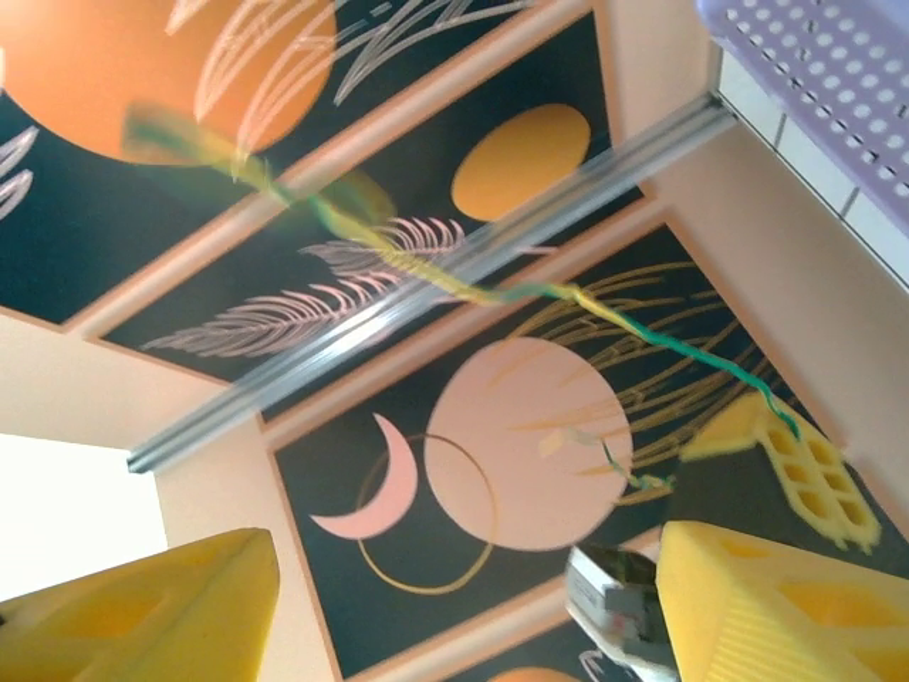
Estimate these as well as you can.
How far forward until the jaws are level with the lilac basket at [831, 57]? 35.8 cm.
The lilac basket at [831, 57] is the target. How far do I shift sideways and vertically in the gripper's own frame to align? Right by 25.3 cm; up by 8.0 cm.
